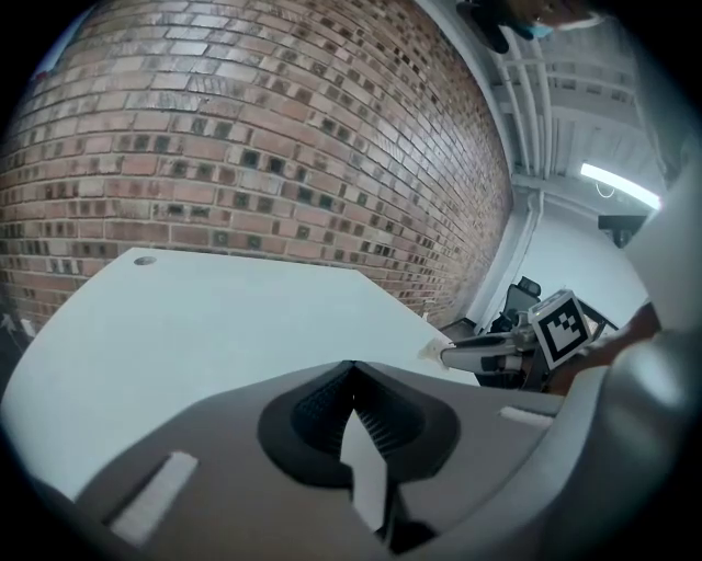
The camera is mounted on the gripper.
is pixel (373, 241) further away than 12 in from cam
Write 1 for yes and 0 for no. 1
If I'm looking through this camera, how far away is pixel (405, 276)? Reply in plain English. Close to 38.7 in.
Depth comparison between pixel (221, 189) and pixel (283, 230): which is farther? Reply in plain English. Pixel (283, 230) is more distant.
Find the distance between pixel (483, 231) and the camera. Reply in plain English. The camera is 58.9 in from pixel (483, 231).
